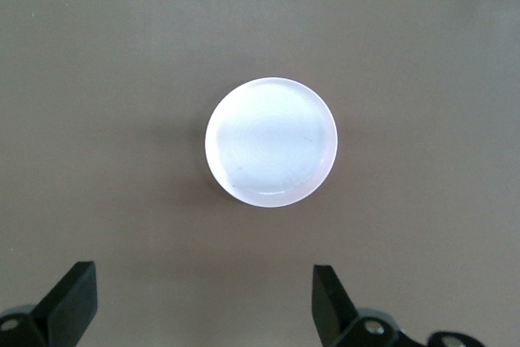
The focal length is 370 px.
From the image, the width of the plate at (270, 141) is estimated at 18.5 centimetres.
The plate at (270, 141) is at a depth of 53.2 centimetres.
